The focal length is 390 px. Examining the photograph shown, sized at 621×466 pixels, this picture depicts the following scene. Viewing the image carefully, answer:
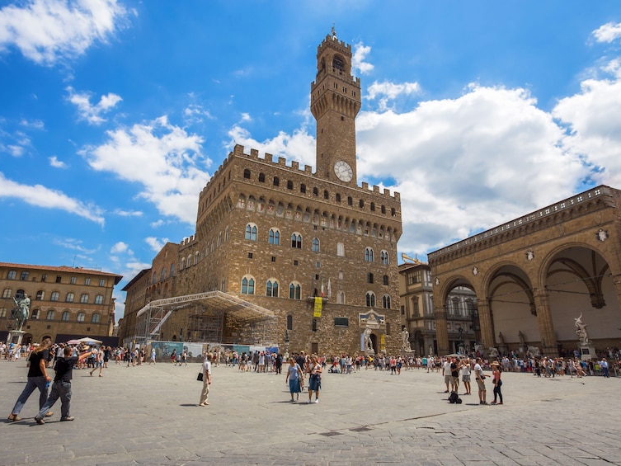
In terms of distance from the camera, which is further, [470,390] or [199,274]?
[199,274]

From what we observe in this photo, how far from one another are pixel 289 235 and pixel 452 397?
1024 inches

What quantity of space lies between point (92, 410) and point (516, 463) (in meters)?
8.38

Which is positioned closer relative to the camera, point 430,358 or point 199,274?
point 430,358

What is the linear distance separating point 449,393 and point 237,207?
24145 mm

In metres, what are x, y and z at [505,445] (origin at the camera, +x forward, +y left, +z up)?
(6.09, -2.99, -3.27)

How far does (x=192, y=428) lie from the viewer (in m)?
7.17

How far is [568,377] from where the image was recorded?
22964mm

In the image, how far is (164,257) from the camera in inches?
2123

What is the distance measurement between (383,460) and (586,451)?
3103 mm

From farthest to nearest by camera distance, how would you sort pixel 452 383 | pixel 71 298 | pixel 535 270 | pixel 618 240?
1. pixel 71 298
2. pixel 535 270
3. pixel 618 240
4. pixel 452 383

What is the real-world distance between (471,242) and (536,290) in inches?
308

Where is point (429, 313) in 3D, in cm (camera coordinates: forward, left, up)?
(4802, -1440, -971)

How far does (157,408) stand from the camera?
30.2 feet

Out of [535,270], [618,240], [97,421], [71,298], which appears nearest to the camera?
[97,421]

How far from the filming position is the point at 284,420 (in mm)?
8338

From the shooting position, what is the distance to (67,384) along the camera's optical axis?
7.23 meters

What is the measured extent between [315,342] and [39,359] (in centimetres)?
2896

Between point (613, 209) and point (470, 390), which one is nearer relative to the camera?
point (470, 390)

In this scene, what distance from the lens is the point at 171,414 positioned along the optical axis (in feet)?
28.0

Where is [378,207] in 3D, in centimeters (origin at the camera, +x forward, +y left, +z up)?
(4225, -730, 274)

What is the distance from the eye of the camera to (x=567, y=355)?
111 ft

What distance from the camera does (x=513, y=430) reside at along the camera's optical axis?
7.34 m
